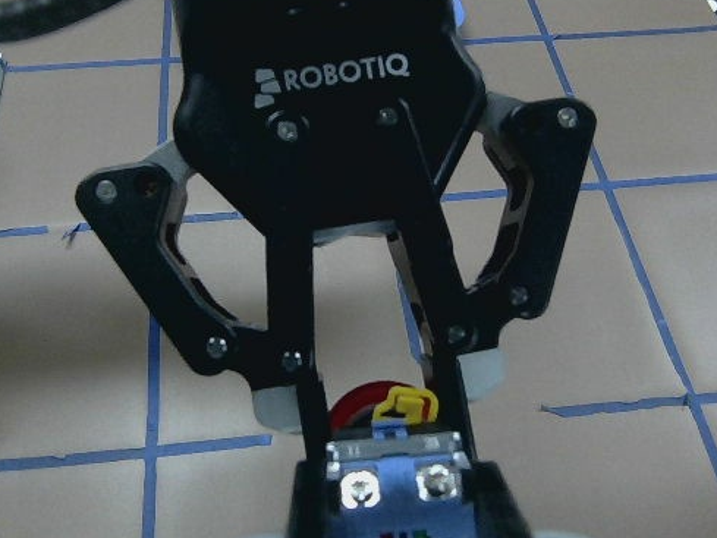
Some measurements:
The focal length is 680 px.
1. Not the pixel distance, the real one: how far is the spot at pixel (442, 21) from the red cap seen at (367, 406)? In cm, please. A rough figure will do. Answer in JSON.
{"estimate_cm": 10}
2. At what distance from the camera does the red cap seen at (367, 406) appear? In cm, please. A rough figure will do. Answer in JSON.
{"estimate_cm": 19}
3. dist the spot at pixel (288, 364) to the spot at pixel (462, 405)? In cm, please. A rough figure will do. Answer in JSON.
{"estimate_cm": 5}
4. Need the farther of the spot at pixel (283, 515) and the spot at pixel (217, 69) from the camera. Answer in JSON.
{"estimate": "spot at pixel (283, 515)"}
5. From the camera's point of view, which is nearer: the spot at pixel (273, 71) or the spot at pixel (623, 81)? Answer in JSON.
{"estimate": "spot at pixel (273, 71)"}
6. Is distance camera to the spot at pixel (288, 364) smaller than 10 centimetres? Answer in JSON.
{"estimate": false}
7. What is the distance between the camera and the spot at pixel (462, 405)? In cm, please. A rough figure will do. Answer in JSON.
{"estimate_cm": 18}
